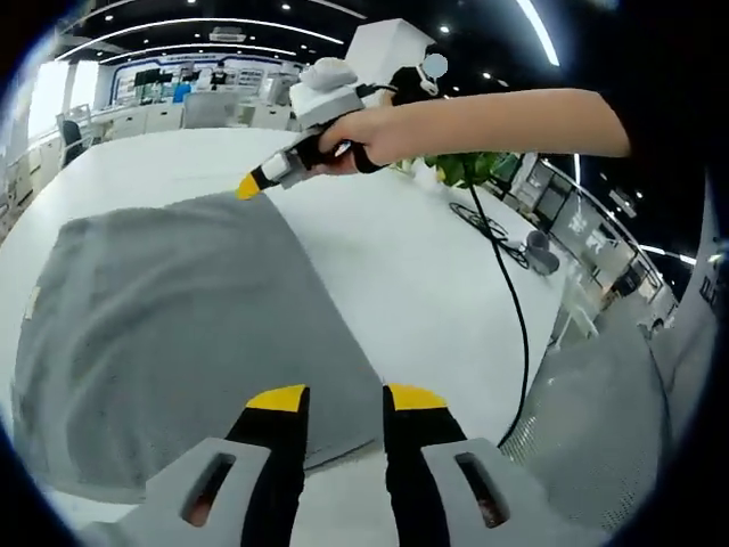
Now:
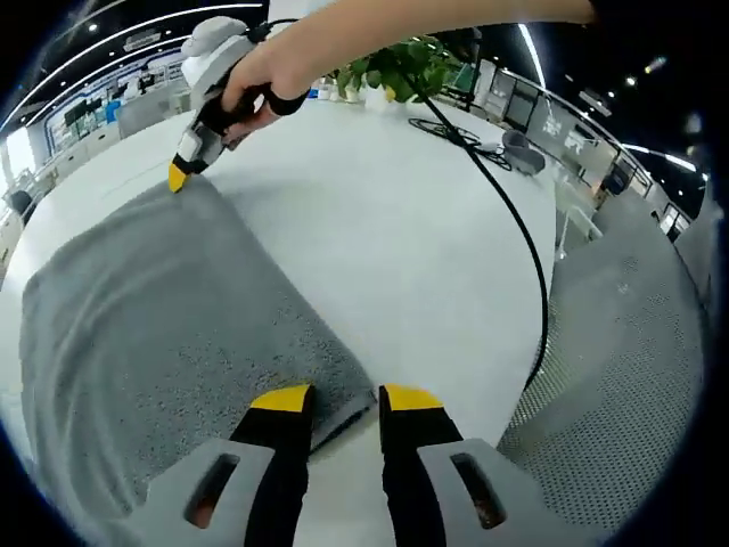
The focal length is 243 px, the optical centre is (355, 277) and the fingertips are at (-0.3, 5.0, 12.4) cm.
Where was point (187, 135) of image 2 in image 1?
[279, 156]
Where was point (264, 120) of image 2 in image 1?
[345, 169]
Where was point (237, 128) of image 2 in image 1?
[322, 168]
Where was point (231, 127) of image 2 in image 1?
[319, 165]
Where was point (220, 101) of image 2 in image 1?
[318, 140]
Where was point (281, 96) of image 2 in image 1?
[373, 160]
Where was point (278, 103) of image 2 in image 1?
[365, 162]
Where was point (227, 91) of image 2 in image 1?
[327, 134]
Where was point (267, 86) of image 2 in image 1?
[362, 145]
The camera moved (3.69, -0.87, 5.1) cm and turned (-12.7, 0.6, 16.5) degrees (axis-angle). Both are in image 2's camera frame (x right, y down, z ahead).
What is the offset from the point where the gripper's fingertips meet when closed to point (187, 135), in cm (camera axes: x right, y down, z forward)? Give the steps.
In image 1: (279, 156)
Lens distortion: too large to triangulate
Estimated depth ≈ 15.6 cm
Right of the camera ≈ -15.8 cm
Down from the camera ≈ -13.4 cm
From the fingertips = (right, down, depth) - fingertips = (-15.8, -13.4, 15.6) - (-0.3, 5.0, 12.4) = (-15.5, -18.4, 3.2) cm
Would the fingertips close on that exact spot? no
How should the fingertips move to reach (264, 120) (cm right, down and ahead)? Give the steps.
In image 1: (345, 169)
Lens distortion: too large to triangulate
Estimated depth ≈ 18.9 cm
Right of the camera ≈ -8.9 cm
Down from the camera ≈ -15.4 cm
From the fingertips = (right, down, depth) - fingertips = (-8.9, -15.4, 18.9) - (-0.3, 5.0, 12.4) = (-8.6, -20.4, 6.5) cm
Would the fingertips close on that exact spot? no
